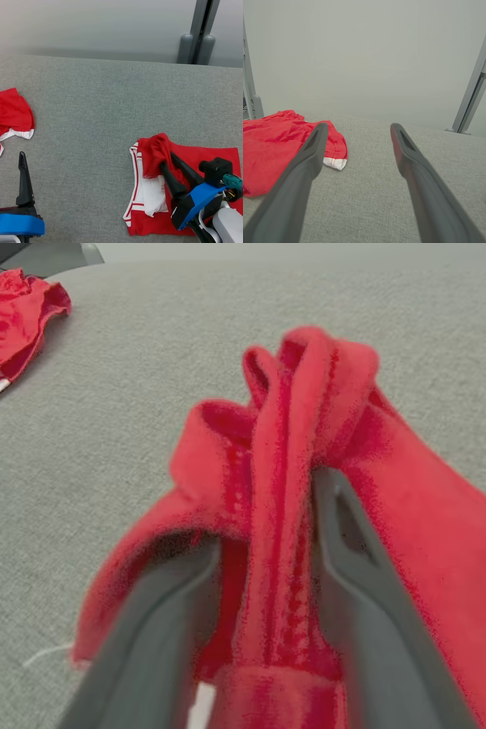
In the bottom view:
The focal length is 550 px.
* **the surface at (x=216, y=291) observed depth:** 38.5 centimetres.
* **the surface at (x=312, y=280) depth estimate:** 35.8 centimetres.
* **the surface at (x=3, y=637) camera range:** 20.5 centimetres.
* **sensor-to-surface at (x=89, y=364) distance:** 34.4 centimetres.
* **the surface at (x=73, y=511) range from camera:** 24.1 centimetres.
* **depth reading for the surface at (x=3, y=600):** 21.7 centimetres.
* **camera-to-surface at (x=75, y=355) distance:** 36.2 centimetres.
* **real distance the surface at (x=73, y=511) to the surface at (x=75, y=355):** 15.9 centimetres.
